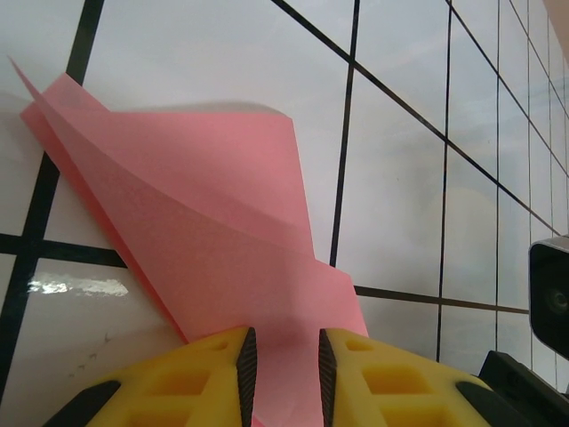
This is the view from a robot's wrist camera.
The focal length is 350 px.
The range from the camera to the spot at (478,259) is 25 cm.
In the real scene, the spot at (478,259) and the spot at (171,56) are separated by 24 cm, point to point.
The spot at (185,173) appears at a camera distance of 9 cm.
